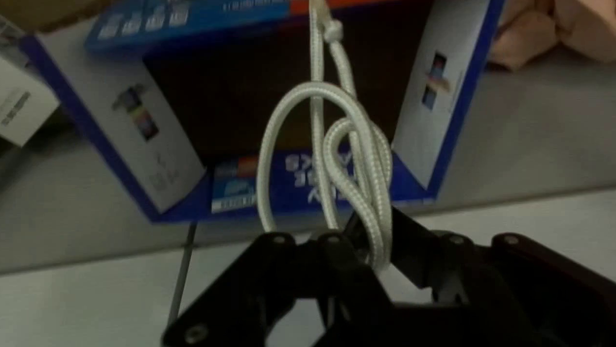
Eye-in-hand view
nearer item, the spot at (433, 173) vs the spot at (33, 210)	The spot at (433, 173)
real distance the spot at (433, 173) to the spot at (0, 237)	0.47 meters
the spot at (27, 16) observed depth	0.41 meters
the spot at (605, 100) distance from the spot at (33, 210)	0.66 meters
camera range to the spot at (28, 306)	0.33 meters
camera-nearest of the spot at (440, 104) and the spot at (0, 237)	The spot at (440, 104)
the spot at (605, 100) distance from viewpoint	0.38 meters
